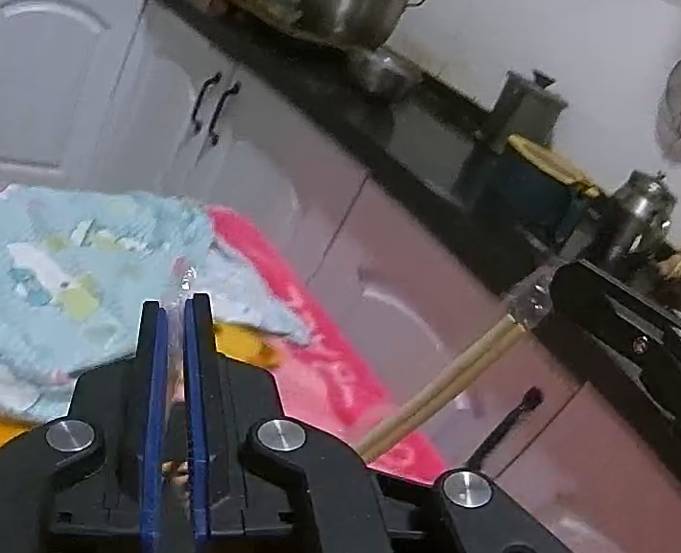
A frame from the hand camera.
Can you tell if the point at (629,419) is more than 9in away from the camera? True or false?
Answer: True.
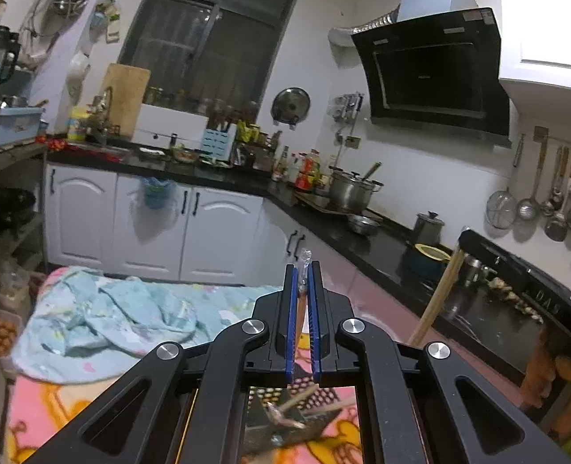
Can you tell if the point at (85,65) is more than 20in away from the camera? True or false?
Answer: True.
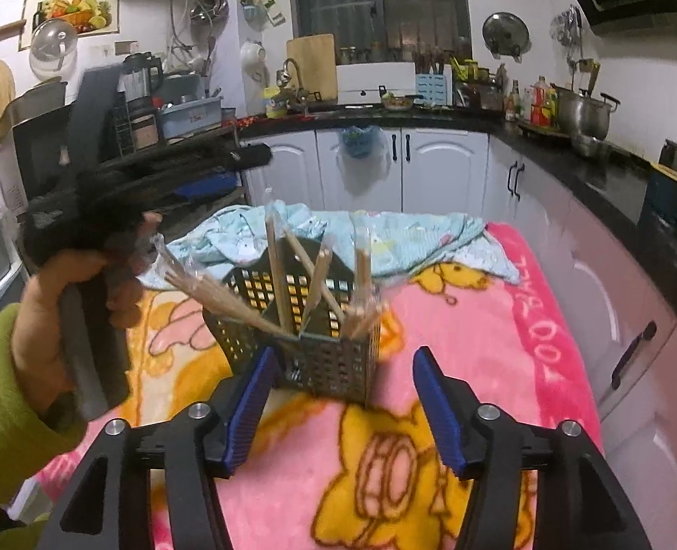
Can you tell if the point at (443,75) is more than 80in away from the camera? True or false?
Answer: False.
